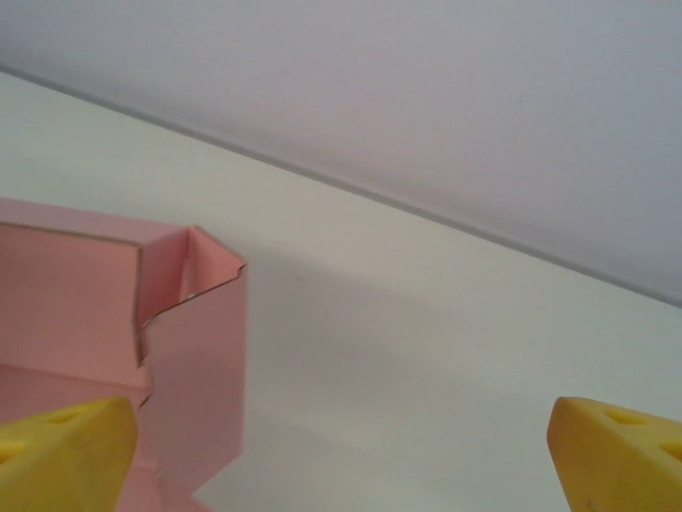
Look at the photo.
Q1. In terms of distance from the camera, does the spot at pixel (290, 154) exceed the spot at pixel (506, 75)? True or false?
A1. True.

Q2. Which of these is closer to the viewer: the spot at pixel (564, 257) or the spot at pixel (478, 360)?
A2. spot at pixel (478, 360)

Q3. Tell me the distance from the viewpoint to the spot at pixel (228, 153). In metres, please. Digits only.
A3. 0.567

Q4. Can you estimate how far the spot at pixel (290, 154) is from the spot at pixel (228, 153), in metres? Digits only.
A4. 0.085

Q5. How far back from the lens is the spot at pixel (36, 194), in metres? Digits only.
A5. 0.452

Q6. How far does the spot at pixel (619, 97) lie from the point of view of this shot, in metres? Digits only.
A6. 0.424

